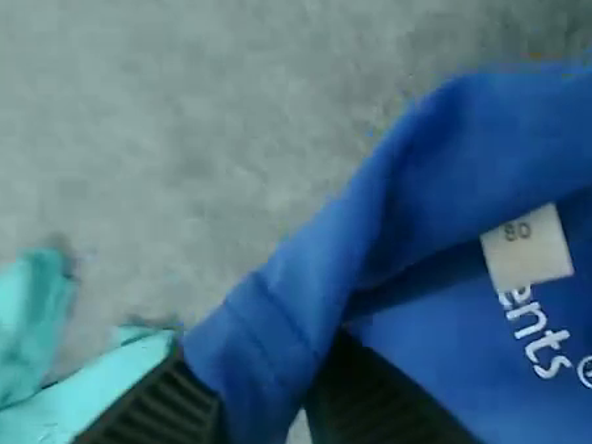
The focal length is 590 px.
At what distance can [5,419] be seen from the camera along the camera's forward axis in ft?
1.02

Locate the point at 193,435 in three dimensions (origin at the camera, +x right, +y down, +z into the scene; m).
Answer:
(-0.016, 0.034, 0.094)

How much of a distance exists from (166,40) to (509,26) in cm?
18.4

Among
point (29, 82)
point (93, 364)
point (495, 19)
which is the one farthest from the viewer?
point (29, 82)

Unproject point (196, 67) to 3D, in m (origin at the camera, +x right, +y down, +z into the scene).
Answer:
(-0.055, -0.085, 0.327)

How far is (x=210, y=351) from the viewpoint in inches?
4.29

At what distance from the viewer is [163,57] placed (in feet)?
1.10

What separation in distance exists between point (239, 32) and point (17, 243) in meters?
0.18

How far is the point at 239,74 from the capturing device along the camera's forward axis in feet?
1.04

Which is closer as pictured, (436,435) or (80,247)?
(436,435)

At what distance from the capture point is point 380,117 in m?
0.29

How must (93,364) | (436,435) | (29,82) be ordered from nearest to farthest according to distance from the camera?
1. (436,435)
2. (93,364)
3. (29,82)

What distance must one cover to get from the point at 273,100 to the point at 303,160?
1.48 inches

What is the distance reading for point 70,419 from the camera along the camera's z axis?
0.982 feet

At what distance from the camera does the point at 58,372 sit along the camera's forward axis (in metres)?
0.33

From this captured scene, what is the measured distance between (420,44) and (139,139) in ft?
0.52

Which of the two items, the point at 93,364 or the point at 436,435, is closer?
the point at 436,435

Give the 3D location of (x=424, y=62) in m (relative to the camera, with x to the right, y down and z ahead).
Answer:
(0.062, -0.077, 0.284)

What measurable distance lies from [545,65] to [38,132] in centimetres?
28.2

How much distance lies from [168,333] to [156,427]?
205 millimetres

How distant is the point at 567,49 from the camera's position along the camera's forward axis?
0.26m

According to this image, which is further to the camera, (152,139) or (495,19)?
(152,139)

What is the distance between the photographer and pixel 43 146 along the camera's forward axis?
0.35 metres
